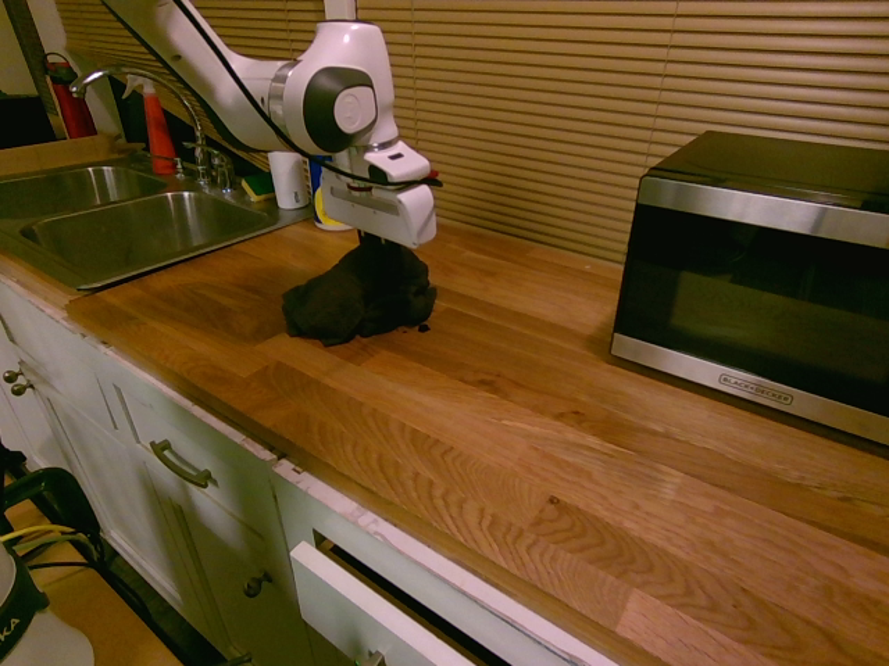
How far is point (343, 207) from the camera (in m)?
0.77
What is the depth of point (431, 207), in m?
0.69
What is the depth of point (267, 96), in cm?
57.1
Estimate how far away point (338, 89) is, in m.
0.56
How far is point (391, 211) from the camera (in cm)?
69.8
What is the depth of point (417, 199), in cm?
67.1
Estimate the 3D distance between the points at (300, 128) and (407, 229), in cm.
17.8
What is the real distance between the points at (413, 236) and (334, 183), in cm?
15.9
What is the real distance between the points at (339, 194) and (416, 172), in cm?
15.1
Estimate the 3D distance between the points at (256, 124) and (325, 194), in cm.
19.9
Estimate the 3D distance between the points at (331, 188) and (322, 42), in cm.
21.5
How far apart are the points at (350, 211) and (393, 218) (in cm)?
9.1
